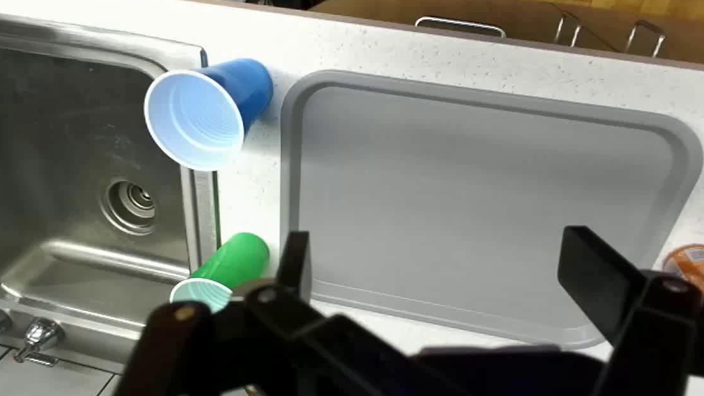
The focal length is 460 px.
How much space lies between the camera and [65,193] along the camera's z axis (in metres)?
0.791

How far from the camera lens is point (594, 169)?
474 mm

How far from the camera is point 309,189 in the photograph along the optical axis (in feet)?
1.801

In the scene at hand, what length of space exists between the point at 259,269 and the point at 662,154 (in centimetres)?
45.8

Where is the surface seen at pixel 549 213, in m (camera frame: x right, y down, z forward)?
(0.214, 0.017, 0.506)

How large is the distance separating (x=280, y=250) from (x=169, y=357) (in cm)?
50.5

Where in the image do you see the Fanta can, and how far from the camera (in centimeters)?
(703, 268), 46.3 centimeters

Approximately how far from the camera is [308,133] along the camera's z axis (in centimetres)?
51.5

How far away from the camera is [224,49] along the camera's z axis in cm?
49.0

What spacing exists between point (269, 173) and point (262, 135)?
1.92 inches

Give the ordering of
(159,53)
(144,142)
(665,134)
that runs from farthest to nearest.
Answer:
(144,142) → (159,53) → (665,134)

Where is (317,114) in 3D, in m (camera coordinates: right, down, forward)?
(-0.038, -0.090, 0.502)

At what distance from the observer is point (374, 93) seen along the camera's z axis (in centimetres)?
47.9

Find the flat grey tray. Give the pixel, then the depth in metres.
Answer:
[484, 175], 0.499 metres

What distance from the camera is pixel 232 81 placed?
41.3 centimetres

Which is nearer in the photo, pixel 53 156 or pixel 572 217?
pixel 572 217

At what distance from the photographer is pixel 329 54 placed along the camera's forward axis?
47.1cm

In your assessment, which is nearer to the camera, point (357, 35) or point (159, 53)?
point (357, 35)

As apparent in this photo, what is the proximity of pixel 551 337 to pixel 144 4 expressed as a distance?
605 millimetres
